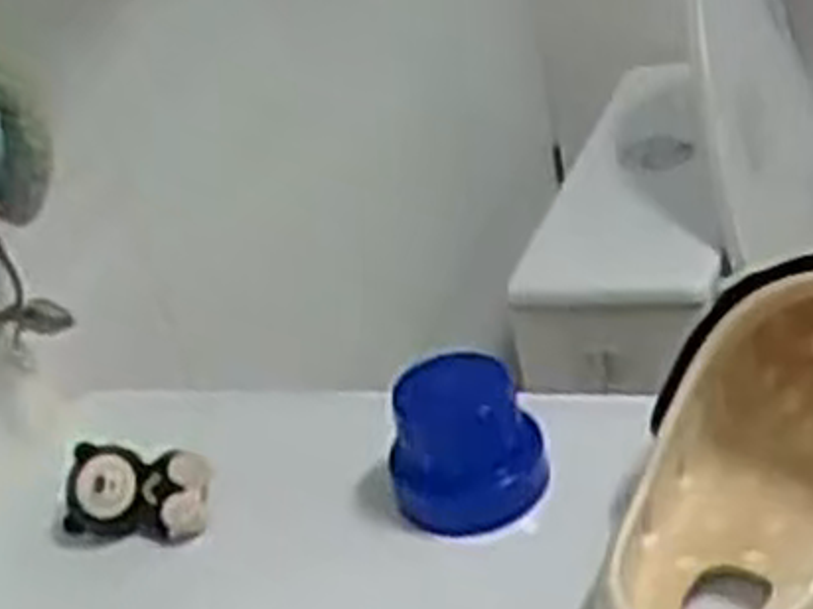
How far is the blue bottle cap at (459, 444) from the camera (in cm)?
62.0
